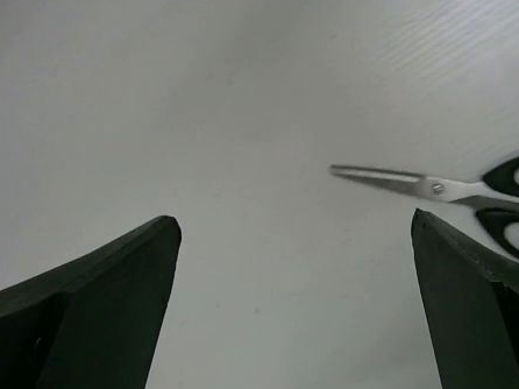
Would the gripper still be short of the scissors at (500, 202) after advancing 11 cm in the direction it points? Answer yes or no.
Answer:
No.
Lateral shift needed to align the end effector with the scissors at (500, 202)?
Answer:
11.6 cm to the right.
